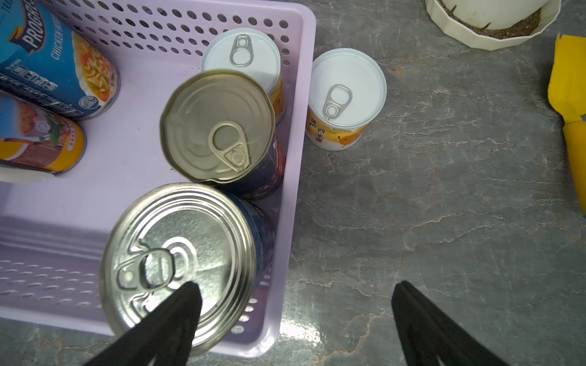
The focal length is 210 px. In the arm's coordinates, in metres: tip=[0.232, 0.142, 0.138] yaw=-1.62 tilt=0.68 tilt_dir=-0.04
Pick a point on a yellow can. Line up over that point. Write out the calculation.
Yellow can: pixel (56, 136)
Going straight down, the gripper lands at: (295, 256)
Offset right in the image ≈ -0.250 m
Offset up in the image ≈ 0.113 m
Image right, in the arm's axes = (cos(yaw), sin(yaw)) = (cos(-1.62), sin(-1.62)) = (-0.049, -0.999)
Image up, in the arm's axes = (-sin(yaw), cos(yaw)) = (0.999, -0.049)
Move = offset right × image right + offset up × image up = -0.250 × (-0.049, -0.999) + 0.113 × (0.999, -0.049) = (0.125, 0.244) m
Target = tip + move = (0.232, 0.142) + (0.125, 0.244) = (0.357, 0.386) m
Distance to move = √(0.125² + 0.244²) = 0.274 m
Lined up to begin with (within 0.02 m)? 0.274 ≥ 0.02, so no
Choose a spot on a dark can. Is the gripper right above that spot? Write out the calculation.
Dark can: pixel (220, 144)
Going straight down, the gripper lands at: (295, 256)
Offset right in the image ≈ -0.048 m
Offset up in the image ≈ 0.078 m
Image right, in the arm's axes = (cos(yaw), sin(yaw)) = (cos(-1.62), sin(-1.62)) = (-0.049, -0.999)
Image up, in the arm's axes = (-sin(yaw), cos(yaw)) = (0.999, -0.049)
Move = offset right × image right + offset up × image up = -0.048 × (-0.049, -0.999) + 0.078 × (0.999, -0.049) = (0.080, 0.044) m
Target = tip + move = (0.232, 0.142) + (0.080, 0.044) = (0.312, 0.186) m
Distance to move = √(0.080² + 0.044²) = 0.091 m
Lined up (within 0.02 m)? 0.091 ≥ 0.02, so no
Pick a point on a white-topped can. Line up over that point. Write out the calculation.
White-topped can: pixel (349, 83)
Going straight down, the gripper lands at: (295, 256)
Offset right in the image ≈ 0.049 m
Offset up in the image ≈ 0.152 m
Image right, in the arm's axes = (cos(yaw), sin(yaw)) = (cos(-1.62), sin(-1.62)) = (-0.049, -0.999)
Image up, in the arm's axes = (-sin(yaw), cos(yaw)) = (0.999, -0.049)
Move = offset right × image right + offset up × image up = 0.049 × (-0.049, -0.999) + 0.152 × (0.999, -0.049) = (0.149, -0.056) m
Target = tip + move = (0.232, 0.142) + (0.149, -0.056) = (0.381, 0.086) m
Distance to move = √(0.149² + (-0.056)²) = 0.159 m
Lined up to begin with (within 0.02 m)? 0.159 ≥ 0.02, so no
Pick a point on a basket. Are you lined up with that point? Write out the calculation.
Basket: pixel (59, 214)
Going straight down, the gripper lands at: (295, 256)
Offset right in the image ≈ -0.263 m
Offset up in the image ≈ 0.040 m
Image right, in the arm's axes = (cos(yaw), sin(yaw)) = (cos(-1.62), sin(-1.62)) = (-0.049, -0.999)
Image up, in the arm's axes = (-sin(yaw), cos(yaw)) = (0.999, -0.049)
Move = offset right × image right + offset up × image up = -0.263 × (-0.049, -0.999) + 0.040 × (0.999, -0.049) = (0.053, 0.261) m
Target = tip + move = (0.232, 0.142) + (0.053, 0.261) = (0.285, 0.403) m
Distance to move = √(0.053² + 0.261²) = 0.266 m
Lined up (within 0.02 m)? 0.266 ≥ 0.02, so no
